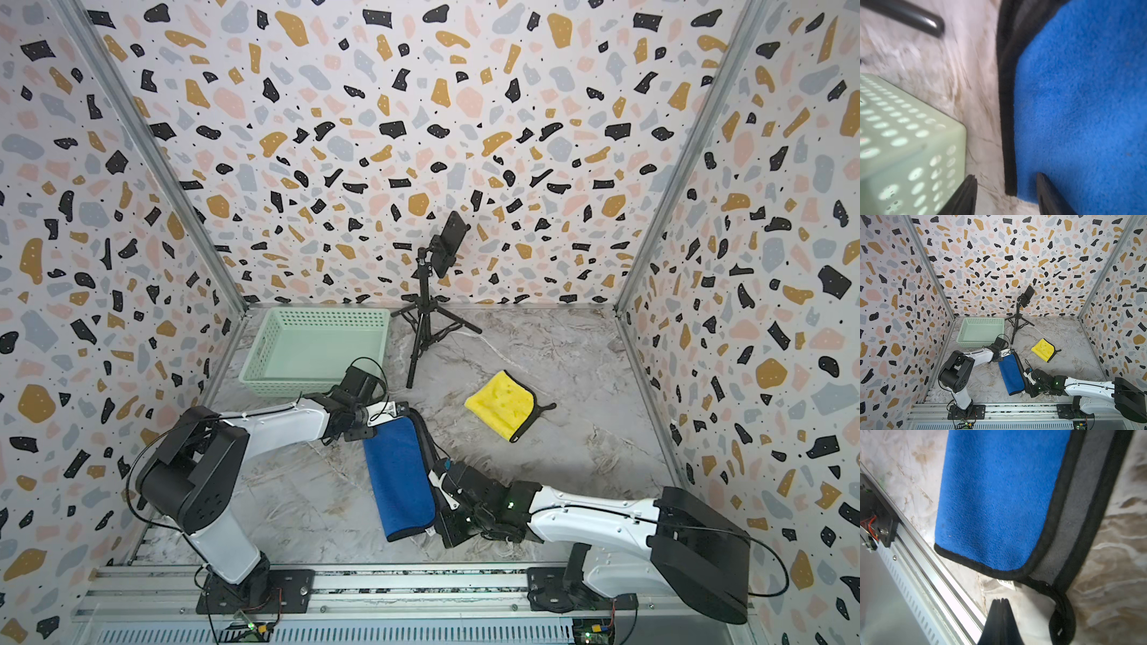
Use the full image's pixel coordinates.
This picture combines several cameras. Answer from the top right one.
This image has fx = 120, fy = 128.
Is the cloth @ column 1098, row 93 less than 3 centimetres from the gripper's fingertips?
no
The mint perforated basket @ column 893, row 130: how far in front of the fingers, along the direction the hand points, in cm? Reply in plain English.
Counting only the direction the gripper points, the mint perforated basket @ column 893, row 130 is ahead of the jaw tips by 1.7 centimetres.
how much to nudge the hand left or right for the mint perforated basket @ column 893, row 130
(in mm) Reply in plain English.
The lateral offset of the mint perforated basket @ column 893, row 130 from the gripper fingertips is 91 millimetres to the left.
